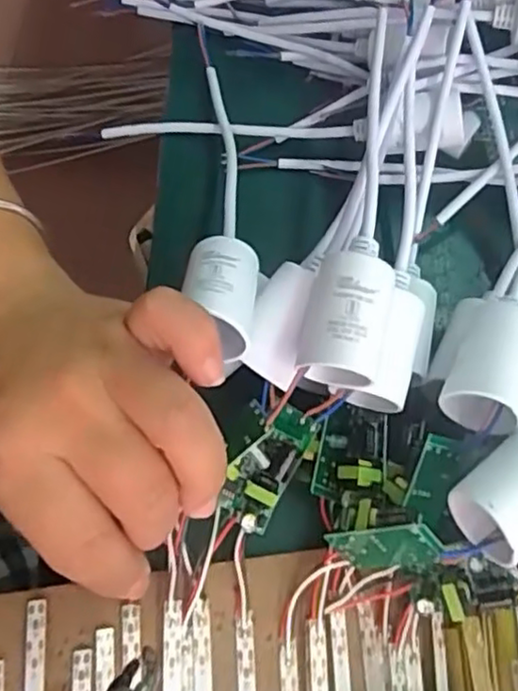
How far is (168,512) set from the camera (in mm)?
221

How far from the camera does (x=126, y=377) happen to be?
0.712ft

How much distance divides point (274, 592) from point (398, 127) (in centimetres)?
20.6

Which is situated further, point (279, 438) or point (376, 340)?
point (279, 438)

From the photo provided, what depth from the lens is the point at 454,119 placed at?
0.985 feet

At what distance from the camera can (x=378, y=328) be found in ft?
0.738

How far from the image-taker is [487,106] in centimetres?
31.1

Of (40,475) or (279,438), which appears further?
(279,438)

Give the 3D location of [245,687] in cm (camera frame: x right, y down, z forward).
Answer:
(-0.4, 11.2, 24.9)

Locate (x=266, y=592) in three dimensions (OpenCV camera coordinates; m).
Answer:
(0.003, 0.086, 0.260)

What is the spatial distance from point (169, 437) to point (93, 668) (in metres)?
0.092

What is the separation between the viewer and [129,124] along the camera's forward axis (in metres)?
1.190

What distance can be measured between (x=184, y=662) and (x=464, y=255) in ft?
0.701

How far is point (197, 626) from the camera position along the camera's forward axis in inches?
9.96

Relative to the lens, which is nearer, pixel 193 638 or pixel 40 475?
pixel 40 475

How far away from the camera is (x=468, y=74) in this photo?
1.001 feet

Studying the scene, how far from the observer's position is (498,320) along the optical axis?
24.4 cm

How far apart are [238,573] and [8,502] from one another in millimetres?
90

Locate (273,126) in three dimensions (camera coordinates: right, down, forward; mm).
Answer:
(8, -114, 326)

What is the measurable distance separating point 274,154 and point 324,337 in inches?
5.70

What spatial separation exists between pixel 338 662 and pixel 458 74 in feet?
0.846
